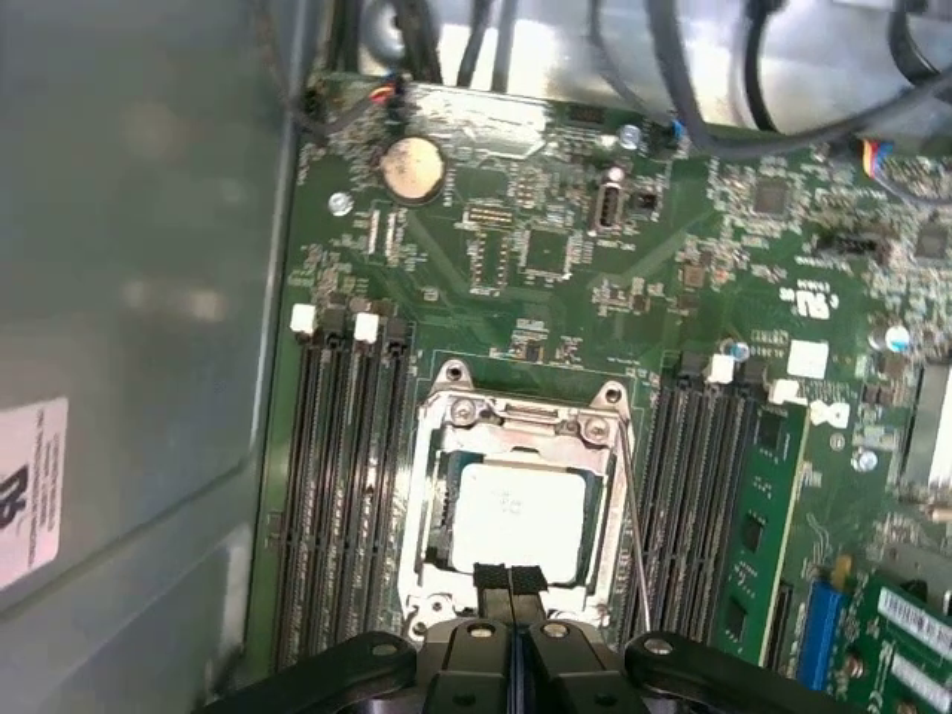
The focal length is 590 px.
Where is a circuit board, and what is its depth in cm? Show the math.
Location: (551, 249)
Edges: (274, 380), (920, 380)
Apparent size = 920 - 274 = 646 px
Physical size: about 23.0 cm
Depth = focal length * physical size / apparent size = 590 * 23.0 / 646 = 21.0 cm
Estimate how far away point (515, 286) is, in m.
0.21
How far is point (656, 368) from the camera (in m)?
0.21
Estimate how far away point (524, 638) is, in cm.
11.6
